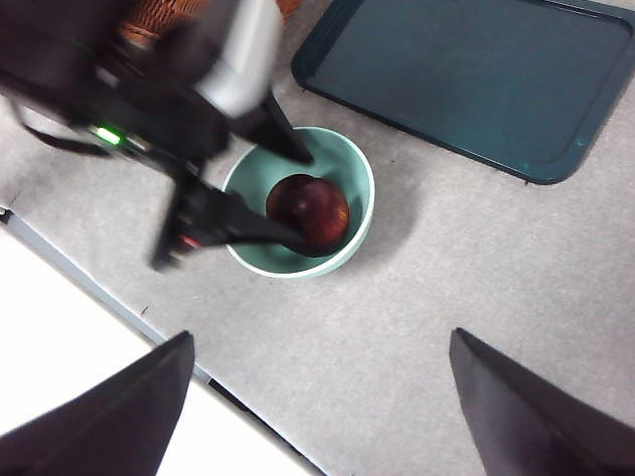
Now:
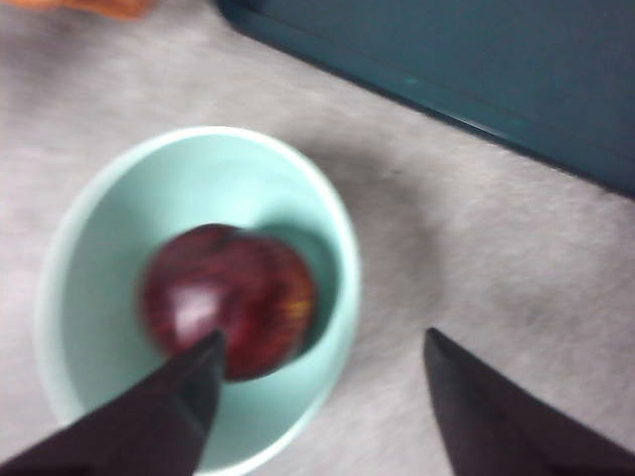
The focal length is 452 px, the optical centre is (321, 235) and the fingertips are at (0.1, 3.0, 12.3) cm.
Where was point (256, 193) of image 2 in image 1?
[316, 166]
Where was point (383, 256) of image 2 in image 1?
[385, 201]
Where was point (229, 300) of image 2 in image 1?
[313, 203]
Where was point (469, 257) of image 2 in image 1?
[429, 201]
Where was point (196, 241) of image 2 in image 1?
[294, 179]
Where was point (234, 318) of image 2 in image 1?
[315, 211]
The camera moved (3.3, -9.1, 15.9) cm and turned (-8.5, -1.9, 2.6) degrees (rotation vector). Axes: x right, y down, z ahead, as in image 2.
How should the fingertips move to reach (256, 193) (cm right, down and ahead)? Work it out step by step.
In image 1: (316, 166)
Lens distortion: small
Corrected for the turn = (316, 166) rotated by (8.5, 1.9, -2.6) degrees = (326, 95)
Parallax in y = 95 − 193 = -98 px
Pixels from centre = 95 − 235 = -140 px
Depth = (focal length × move down − pixels from centre × move ahead) / parallax = (452 × (-9.1) − (-140) × 15.9) / (-98) = (-4113.2 − (-2226)) / (-98) = -1887.2 / (-98) = 19.3 cm
Right of the camera = (x − centre x) × depth / focal length = (256 − 321) × 19.3 / 452 = -2.8 cm
Down from the camera = (y − centre y) × depth / focal length = (193 − 235) × 19.3 / 452 = -1.8 cm
Offset = (right, down, depth) − fingertips = (-2.8, -1.8, 19.3) − (0.1, 3.0, 12.3) = (-2.9, -4.8, 7.0) cm
Is that point where the fingertips would close? no
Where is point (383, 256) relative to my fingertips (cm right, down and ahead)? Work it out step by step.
In image 1: (385, 201)
Lens distortion: small
Corrected for the turn = (385, 201) rotated by (8.5, 1.9, -2.6) degrees = (399, 129)
Parallax in y = 129 − 256 = -127 px
Pixels from centre = 129 − 235 = -106 px
Depth = (focal length × move down − pixels from centre × move ahead) / parallax = (452 × (-9.1) − (-106) × 15.9) / (-127) = (-4113.2 − (-1685.4)) / (-127) = -2427.8 / (-127) = 19.1 cm
Right of the camera = (x − centre x) × depth / focal length = (383 − 321) × 19.1 / 452 = 2.6 cm
Down from the camera = (y − centre y) × depth / focal length = (256 − 235) × 19.1 / 452 = 0.9 cm
Offset = (right, down, depth) − fingertips = (2.6, 0.9, 19.1) − (0.1, 3.0, 12.3) = (2.5, -2.1, 6.8) cm
Is that point where the fingertips would close? no
